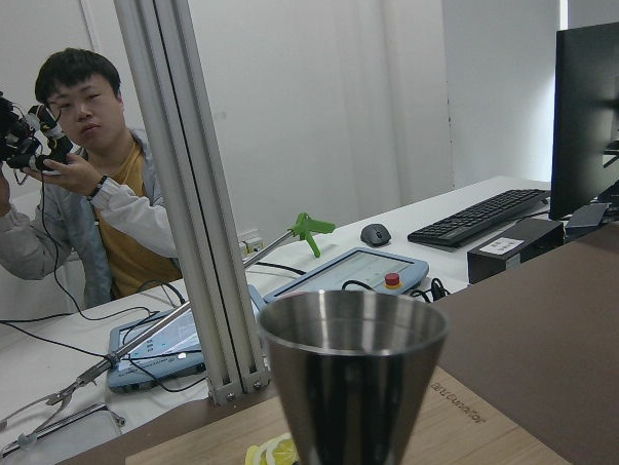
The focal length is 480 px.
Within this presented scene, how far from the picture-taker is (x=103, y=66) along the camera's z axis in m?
1.101

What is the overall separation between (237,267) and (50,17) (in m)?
2.050

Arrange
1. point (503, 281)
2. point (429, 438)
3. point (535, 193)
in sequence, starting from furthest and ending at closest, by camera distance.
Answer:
point (535, 193)
point (503, 281)
point (429, 438)

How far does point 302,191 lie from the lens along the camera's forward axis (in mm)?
2753

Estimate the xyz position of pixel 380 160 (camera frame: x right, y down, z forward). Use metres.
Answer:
(0.389, -0.395, 2.620)

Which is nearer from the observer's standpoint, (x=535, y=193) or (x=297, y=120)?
(x=535, y=193)

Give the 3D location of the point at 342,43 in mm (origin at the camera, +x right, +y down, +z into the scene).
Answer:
(180, -1035, 2612)

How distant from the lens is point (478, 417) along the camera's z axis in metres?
0.441

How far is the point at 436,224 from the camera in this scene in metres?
1.248

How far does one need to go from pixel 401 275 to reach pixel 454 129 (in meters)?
1.557

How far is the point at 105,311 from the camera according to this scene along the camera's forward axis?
3.638ft

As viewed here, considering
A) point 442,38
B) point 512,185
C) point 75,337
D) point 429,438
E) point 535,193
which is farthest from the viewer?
point 442,38

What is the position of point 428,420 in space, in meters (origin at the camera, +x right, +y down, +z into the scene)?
(0.111, 0.176, 0.446)

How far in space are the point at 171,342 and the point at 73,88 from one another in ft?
2.059

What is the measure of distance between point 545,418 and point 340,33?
8.189ft

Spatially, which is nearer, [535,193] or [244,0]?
[535,193]

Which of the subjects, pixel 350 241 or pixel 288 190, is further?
pixel 288 190

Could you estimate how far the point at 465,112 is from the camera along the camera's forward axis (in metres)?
2.312

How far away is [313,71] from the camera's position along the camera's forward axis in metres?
2.628

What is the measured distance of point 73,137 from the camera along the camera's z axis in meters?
1.119

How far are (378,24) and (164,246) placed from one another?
1.857 meters

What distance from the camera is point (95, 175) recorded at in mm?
1051

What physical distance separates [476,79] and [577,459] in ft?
7.197
